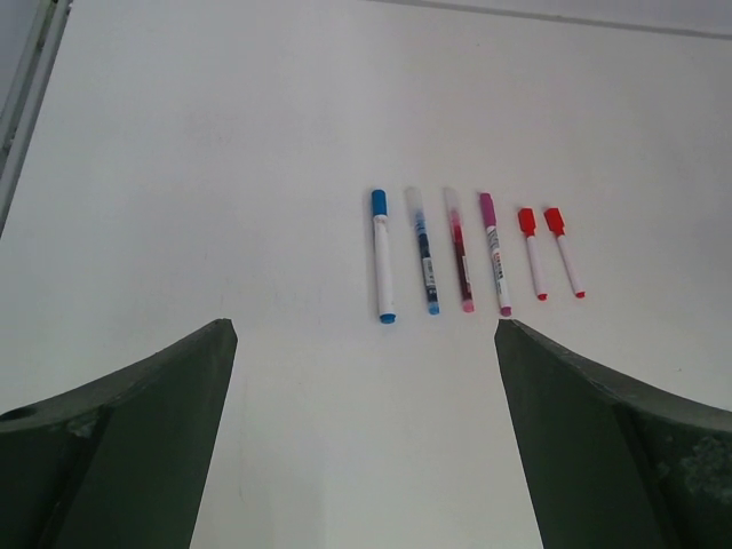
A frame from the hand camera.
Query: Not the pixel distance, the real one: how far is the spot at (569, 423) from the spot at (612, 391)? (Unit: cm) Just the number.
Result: 1.5
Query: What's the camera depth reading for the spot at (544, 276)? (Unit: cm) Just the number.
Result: 47.1
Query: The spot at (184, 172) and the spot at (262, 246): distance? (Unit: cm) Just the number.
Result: 11.7
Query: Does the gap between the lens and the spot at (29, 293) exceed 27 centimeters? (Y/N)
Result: Y
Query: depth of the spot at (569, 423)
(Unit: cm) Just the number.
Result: 9.7
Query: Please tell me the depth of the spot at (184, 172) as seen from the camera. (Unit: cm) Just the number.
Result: 45.4
